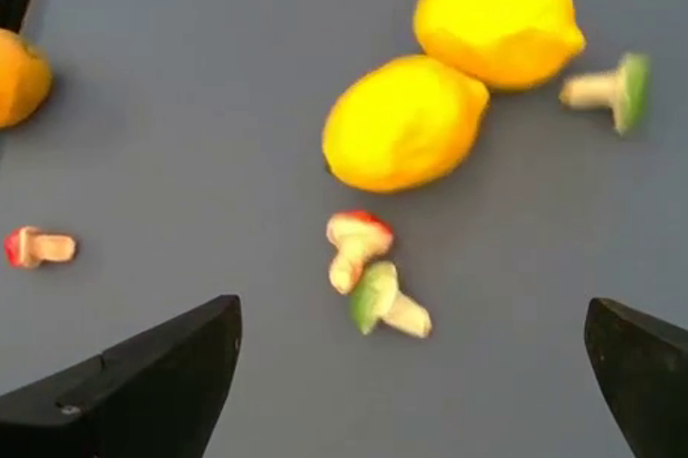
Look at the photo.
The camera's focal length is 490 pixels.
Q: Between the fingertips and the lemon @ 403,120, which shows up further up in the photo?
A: the lemon @ 403,120
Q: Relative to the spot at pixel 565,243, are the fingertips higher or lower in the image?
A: lower
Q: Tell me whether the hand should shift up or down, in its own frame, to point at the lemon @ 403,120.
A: up
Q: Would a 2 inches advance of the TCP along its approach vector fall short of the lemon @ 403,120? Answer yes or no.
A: yes
